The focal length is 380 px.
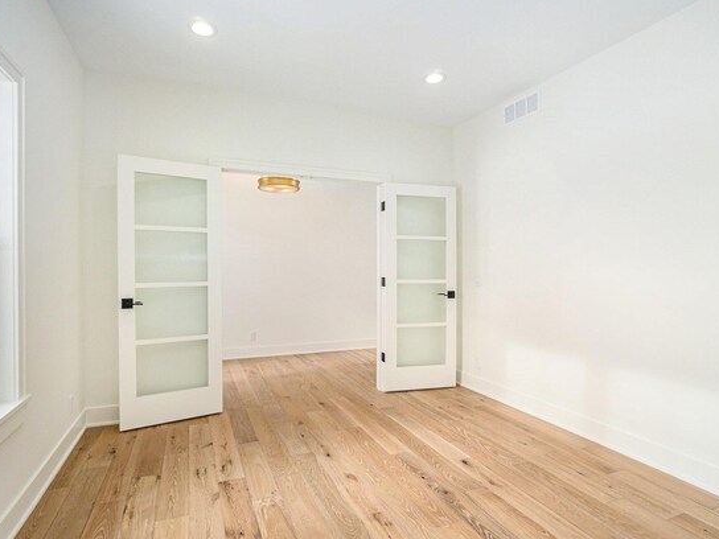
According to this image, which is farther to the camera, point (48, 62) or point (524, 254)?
point (524, 254)

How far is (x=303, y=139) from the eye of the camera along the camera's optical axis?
144 inches

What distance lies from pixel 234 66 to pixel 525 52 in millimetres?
2223

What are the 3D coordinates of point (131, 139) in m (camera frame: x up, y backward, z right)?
(1.09, -3.10, -1.90)

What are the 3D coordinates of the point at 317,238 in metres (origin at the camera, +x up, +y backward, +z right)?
(0.49, -6.00, -0.67)

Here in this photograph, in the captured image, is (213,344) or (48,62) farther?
(213,344)

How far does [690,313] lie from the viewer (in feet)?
7.80

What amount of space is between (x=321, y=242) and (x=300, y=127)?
100 inches

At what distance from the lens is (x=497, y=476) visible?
2329 millimetres

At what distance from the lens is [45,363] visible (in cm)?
212

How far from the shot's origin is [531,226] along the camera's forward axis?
11.2 feet

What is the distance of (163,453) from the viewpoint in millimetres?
2509

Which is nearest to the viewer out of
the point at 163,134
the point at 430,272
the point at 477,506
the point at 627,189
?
the point at 477,506

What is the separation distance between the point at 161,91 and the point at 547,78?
326cm

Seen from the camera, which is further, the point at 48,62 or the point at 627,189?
the point at 627,189

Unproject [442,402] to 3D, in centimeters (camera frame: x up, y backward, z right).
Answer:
(-127, -366, 78)

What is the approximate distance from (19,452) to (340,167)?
3.15 metres

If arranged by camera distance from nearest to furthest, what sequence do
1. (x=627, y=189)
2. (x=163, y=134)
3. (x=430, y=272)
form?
(x=627, y=189)
(x=163, y=134)
(x=430, y=272)

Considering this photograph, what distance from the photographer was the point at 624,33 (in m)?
2.64

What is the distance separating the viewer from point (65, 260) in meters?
2.50

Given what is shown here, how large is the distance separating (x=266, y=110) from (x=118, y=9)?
1.37 m

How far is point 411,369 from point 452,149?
2.48 metres

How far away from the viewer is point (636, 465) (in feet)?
8.29
